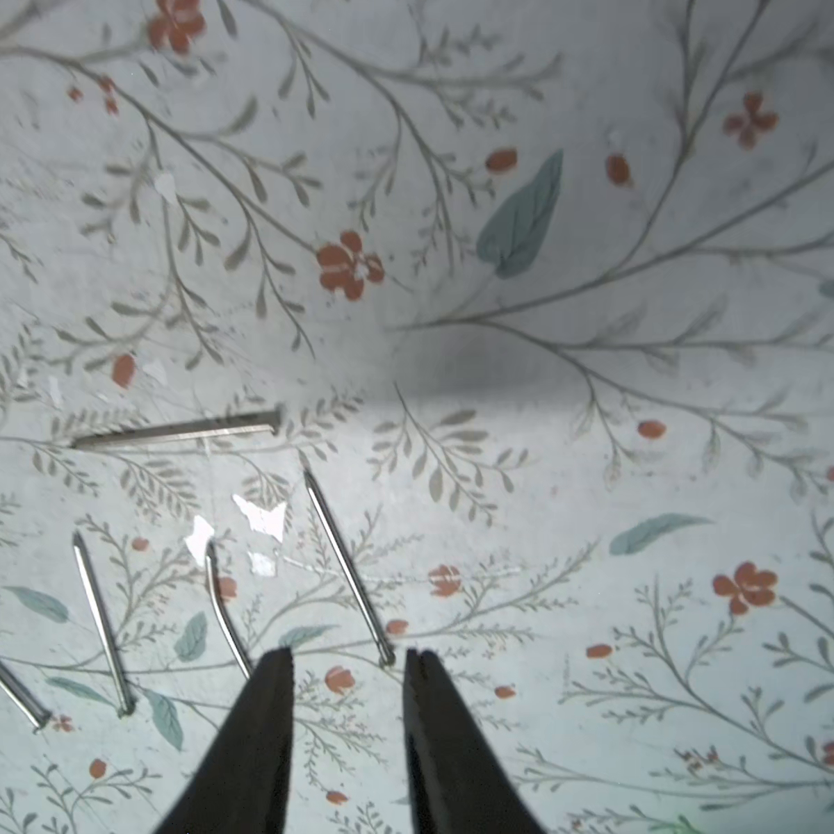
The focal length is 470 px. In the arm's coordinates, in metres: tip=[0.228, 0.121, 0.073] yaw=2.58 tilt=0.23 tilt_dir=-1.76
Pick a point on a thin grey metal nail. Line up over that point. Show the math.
Thin grey metal nail: pixel (311, 484)
Where the gripper would land: (374, 512)
Error right in the image ≈ -0.021 m
Error up in the image ≈ 0.009 m
Image right, in the arm's axes = (cos(yaw), sin(yaw)) = (cos(2.58), sin(2.58)) = (-0.846, 0.533)
Image up, in the arm's axes = (-sin(yaw), cos(yaw)) = (-0.533, -0.846)
Move = error right * image right + error up * image up = -0.021 * (-0.846, 0.533) + 0.009 * (-0.533, -0.846) = (0.013, -0.019) m
New position = tip + move = (0.228, 0.121) + (0.013, -0.019) = (0.241, 0.102) m
Length of the move = sqrt(0.013^2 + (-0.019)^2) = 0.023 m
Lined up to begin with (within 0.02 m)? 0.023 >= 0.02, so no
